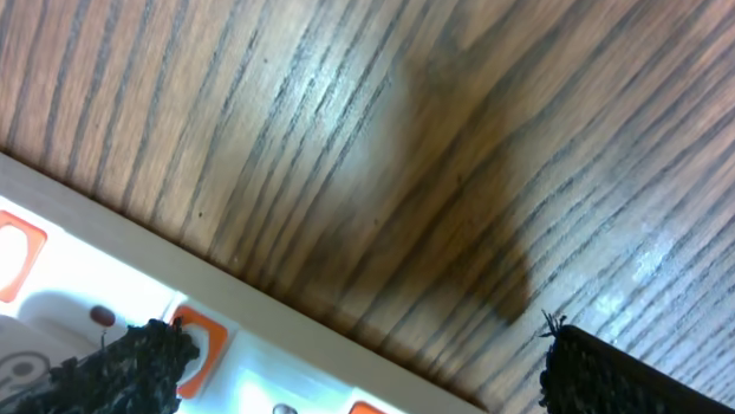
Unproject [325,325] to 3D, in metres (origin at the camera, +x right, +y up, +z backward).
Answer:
(-0.013, -0.037, -0.121)

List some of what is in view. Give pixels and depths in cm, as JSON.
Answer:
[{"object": "orange switch", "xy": [206, 335], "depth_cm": 10.2}, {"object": "socket", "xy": [64, 264], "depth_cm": 10.2}]

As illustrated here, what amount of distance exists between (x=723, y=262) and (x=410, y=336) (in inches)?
3.36

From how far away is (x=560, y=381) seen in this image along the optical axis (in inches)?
3.60

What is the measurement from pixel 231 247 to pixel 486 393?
0.09m

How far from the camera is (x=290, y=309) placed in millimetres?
118

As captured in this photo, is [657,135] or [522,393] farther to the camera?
[522,393]

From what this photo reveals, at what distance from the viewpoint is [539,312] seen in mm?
110

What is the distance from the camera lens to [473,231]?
0.10m

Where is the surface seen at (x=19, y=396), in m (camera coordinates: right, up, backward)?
(-0.052, -0.028, -0.058)

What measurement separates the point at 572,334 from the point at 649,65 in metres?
0.06

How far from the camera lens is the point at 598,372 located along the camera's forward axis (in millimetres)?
77

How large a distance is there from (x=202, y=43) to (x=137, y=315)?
74mm

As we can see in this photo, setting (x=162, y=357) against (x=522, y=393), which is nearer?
(x=162, y=357)

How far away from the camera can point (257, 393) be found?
10.3cm

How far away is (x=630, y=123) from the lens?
0.09 m

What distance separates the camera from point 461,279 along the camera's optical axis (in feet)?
0.36
